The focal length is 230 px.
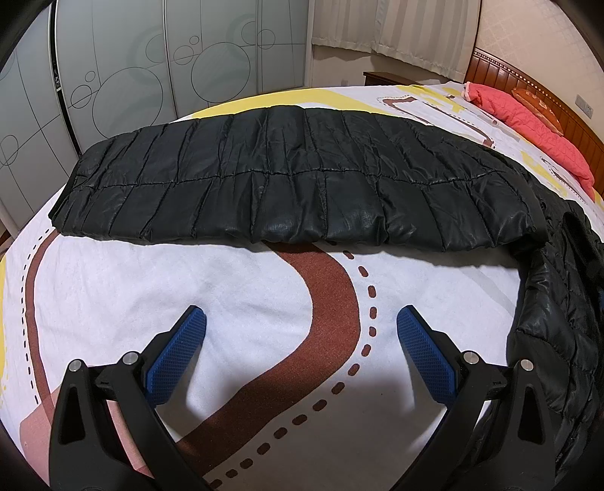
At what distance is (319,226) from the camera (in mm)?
130

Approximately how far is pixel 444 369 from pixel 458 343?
0.064 meters

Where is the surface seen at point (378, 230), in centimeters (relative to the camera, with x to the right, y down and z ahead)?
(4.3, -0.8, 13.1)

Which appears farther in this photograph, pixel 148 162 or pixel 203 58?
pixel 203 58

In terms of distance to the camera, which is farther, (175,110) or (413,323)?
(175,110)

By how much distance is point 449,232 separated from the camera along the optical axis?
125mm

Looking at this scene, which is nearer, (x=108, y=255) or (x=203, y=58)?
(x=108, y=255)

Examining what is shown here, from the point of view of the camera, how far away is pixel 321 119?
20.4cm

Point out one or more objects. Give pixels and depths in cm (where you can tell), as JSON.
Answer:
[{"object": "pink pillow", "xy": [528, 124]}, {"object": "bed", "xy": [245, 302], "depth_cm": 11.7}, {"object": "black puffer jacket", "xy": [295, 181], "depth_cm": 15.0}]

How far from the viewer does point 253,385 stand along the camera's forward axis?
0.091 m

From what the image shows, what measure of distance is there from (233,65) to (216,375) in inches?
79.51

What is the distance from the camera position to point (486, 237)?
0.123m

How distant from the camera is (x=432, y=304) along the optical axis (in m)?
0.122

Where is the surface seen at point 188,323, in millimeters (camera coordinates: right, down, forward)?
(-51, 35, 88)

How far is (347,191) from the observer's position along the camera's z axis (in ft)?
0.473

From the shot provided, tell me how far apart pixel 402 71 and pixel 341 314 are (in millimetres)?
1939

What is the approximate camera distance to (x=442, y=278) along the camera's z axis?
0.133 m

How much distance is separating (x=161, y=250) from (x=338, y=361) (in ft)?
0.414
